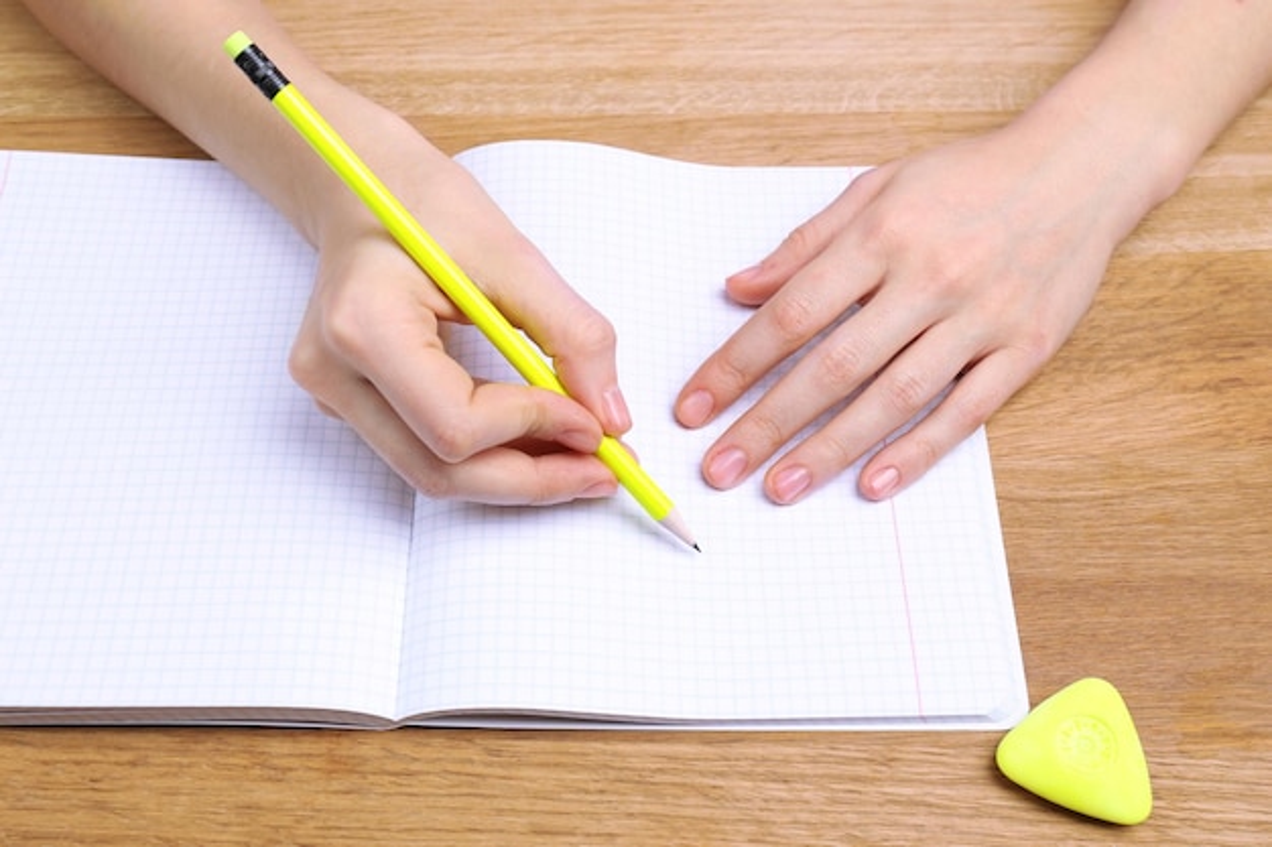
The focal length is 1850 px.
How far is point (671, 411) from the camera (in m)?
0.532
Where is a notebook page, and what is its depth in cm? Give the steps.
Location: (756, 563)
Edge pixels: (470, 155), (842, 722)
Span in pixels = sqrt((842 - 470)^2 + (722 - 155)^2) = 678 px
Physical span ≈ 18.4 cm
Distance = focal length * physical span / span in pixels = 1850 * 18.4 / 678 = 50.2 cm
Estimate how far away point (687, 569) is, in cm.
50.3
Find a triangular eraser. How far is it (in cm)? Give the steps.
Location: (1082, 754)
Edge pixels: (1025, 718), (1151, 801)
Span in pixels = sqrt((1151 - 1025)^2 + (801 - 718)^2) = 151 px
Physical span ≈ 3.9 cm
Distance = focal length * physical span / span in pixels = 1850 * 3.9 / 151 = 47.8 cm
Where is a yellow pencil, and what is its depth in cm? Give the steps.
Location: (437, 265)
Edge pixels: (230, 37), (693, 545)
Span in pixels = sqrt((693 - 230)^2 + (545 - 37)^2) = 687 px
Physical span ≈ 18.2 cm
Distance = focal length * physical span / span in pixels = 1850 * 18.2 / 687 = 49.0 cm
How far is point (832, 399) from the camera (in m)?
0.532
